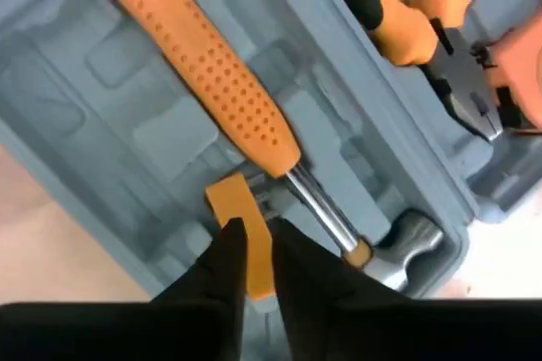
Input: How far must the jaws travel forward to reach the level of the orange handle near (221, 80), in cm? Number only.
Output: 3.2
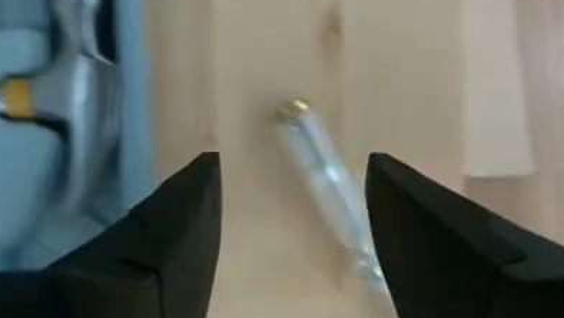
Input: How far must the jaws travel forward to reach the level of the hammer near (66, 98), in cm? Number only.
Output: 3.5
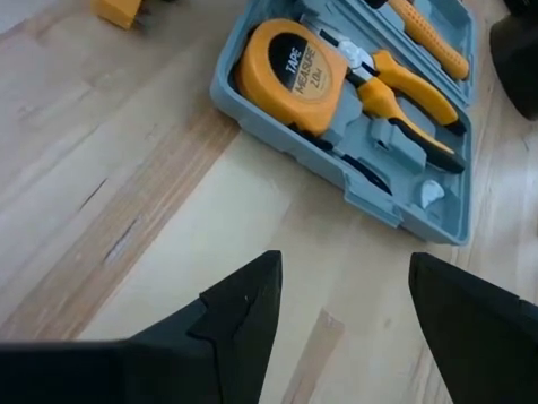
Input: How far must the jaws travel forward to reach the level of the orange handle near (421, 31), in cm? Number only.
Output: 23.2
